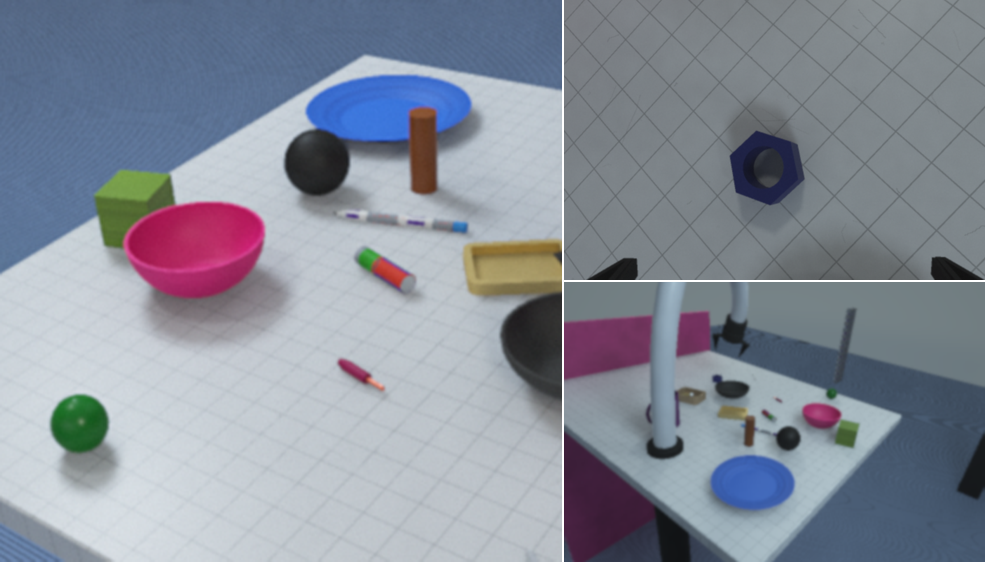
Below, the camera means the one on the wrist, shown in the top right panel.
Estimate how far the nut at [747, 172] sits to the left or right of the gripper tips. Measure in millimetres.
Left 23 mm
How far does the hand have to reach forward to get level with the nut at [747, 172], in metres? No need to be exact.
Approximately 0.12 m
